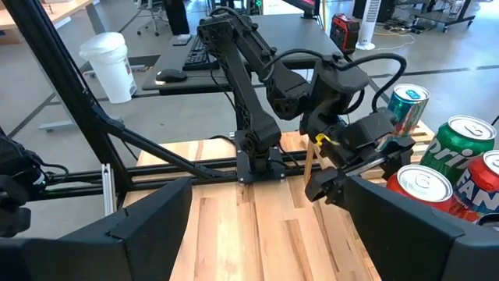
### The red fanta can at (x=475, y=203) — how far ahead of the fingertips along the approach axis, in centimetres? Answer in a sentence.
Projected onto the approach axis, the distance from the fingertips to the red fanta can at (x=475, y=203) comes to 16.8 centimetres.

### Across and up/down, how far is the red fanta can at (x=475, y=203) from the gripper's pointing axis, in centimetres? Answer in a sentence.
The alignment correction needed for the red fanta can at (x=475, y=203) in the end effector's frame is 27.2 centimetres to the right and 12.3 centimetres down.

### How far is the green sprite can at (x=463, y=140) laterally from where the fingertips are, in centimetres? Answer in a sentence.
The left/right gap between the gripper fingers and the green sprite can at (x=463, y=140) measures 28.1 centimetres to the right.

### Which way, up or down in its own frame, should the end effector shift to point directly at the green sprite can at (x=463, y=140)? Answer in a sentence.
In the gripper's frame, pointing straight at the green sprite can at (x=463, y=140) requires the gripper to move down.

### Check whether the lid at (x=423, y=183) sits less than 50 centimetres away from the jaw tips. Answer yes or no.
Yes.

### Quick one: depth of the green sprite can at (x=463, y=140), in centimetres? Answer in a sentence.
The camera sees the green sprite can at (x=463, y=140) at a depth of 33.7 centimetres.

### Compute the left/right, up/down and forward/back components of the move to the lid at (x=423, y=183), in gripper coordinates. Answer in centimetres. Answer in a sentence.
Using the gripper's own axes, the move from the fingertips to the lid at (x=423, y=183) is 18.7 centimetres to the right, 8.6 centimetres down and 15.1 centimetres forward.

